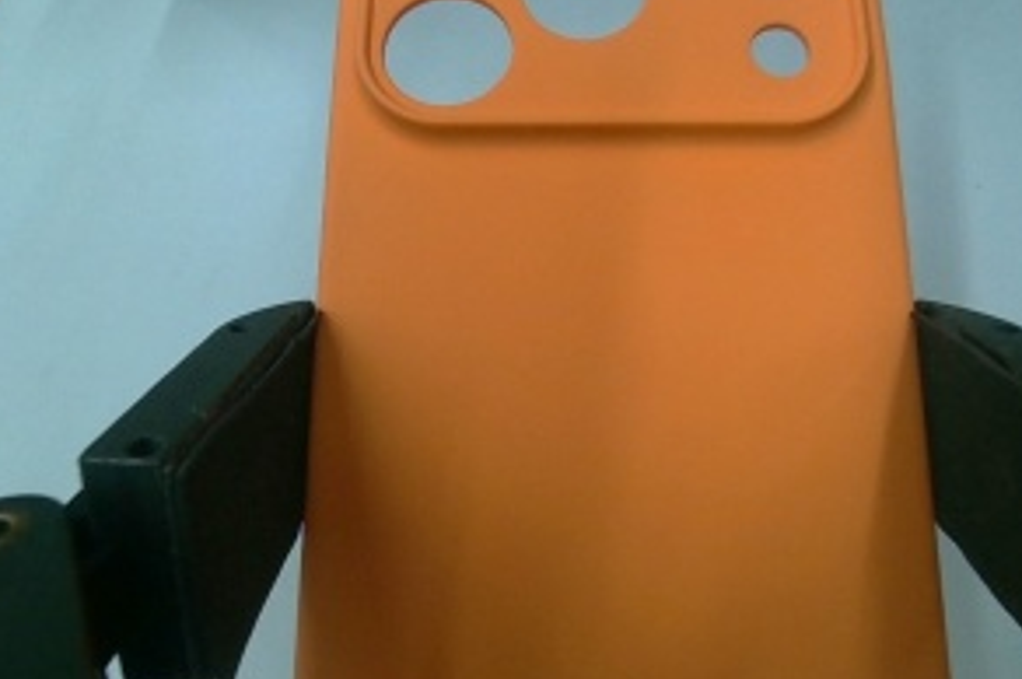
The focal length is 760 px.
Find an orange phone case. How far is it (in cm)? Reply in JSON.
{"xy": [624, 537], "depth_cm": 8.0}
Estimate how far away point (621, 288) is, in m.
0.09
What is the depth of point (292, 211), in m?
0.26
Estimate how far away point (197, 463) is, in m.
0.06
